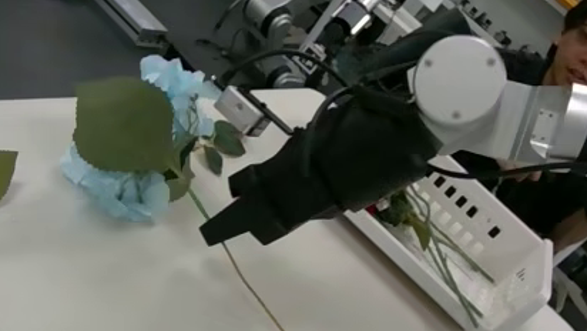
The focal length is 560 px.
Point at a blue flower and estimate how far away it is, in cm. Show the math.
Pixel: (121, 196)
Endpoints: (64, 170), (167, 206)
Span in pixels = sqrt((167 - 64)^2 + (206 - 170)^2) = 109 px
True span: about 9.8 cm
Distance = focal length * true span / span in pixels = 560 * 9.8 / 109 = 50.3 cm
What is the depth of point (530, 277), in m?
0.837
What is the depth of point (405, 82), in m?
0.422
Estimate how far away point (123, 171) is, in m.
0.487
